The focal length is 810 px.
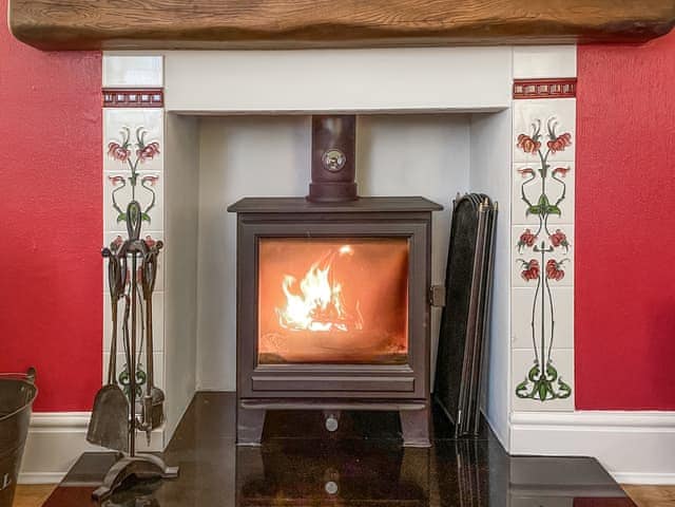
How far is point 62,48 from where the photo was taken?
2.12 metres

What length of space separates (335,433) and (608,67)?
1.25 m

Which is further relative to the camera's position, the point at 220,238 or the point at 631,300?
the point at 220,238

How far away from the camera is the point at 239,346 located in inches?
86.7

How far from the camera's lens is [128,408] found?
6.52 ft

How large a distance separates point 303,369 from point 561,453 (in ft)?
2.42

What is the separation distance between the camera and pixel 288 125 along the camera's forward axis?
2.65 meters

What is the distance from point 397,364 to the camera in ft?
7.33

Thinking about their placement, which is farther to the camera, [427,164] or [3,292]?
[427,164]

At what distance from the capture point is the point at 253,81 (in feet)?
7.10

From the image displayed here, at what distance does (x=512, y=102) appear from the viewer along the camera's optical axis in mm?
2156

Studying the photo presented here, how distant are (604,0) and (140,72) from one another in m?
1.21

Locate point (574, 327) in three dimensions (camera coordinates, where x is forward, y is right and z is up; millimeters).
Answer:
(2191, 643, -202)

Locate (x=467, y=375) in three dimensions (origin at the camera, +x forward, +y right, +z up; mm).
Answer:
(2283, 368, -344)

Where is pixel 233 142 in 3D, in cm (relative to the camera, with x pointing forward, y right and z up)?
(266, -34, 37)

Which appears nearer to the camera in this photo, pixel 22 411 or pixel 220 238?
pixel 22 411

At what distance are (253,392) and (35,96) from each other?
3.25 feet

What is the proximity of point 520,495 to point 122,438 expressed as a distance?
97 centimetres

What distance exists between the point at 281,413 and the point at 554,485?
77cm

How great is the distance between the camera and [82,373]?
2.22 m

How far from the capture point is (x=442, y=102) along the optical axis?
2.16 m
